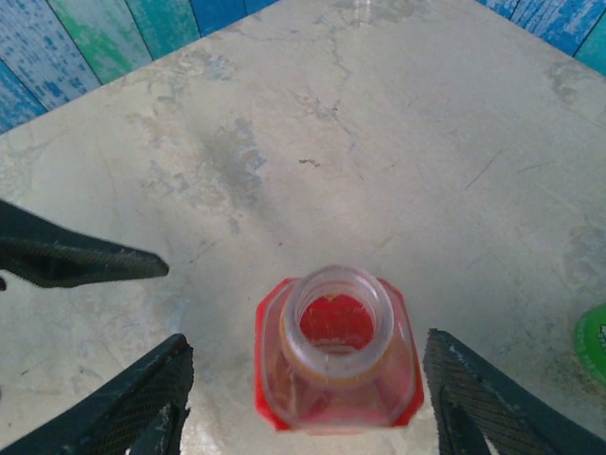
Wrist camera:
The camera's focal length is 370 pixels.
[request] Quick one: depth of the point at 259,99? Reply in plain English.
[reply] That's 16.9 inches.
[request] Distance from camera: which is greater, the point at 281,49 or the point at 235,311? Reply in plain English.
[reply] The point at 281,49 is farther.
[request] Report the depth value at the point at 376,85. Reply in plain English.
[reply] It's 16.9 inches away.
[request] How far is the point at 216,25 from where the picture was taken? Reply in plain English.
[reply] Estimated at 22.1 inches.
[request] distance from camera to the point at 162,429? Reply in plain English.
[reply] Roughly 3.2 inches.
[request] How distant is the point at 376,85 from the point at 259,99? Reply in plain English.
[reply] The distance is about 5.4 inches.
